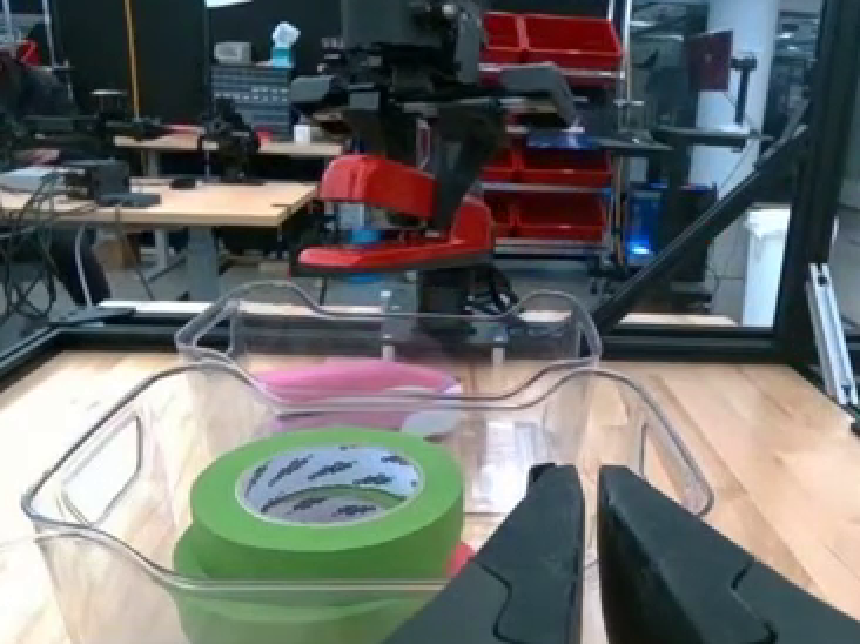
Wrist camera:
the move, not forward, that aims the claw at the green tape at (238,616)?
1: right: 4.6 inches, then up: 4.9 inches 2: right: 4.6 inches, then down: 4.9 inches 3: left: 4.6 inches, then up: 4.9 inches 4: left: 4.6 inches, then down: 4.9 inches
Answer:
4
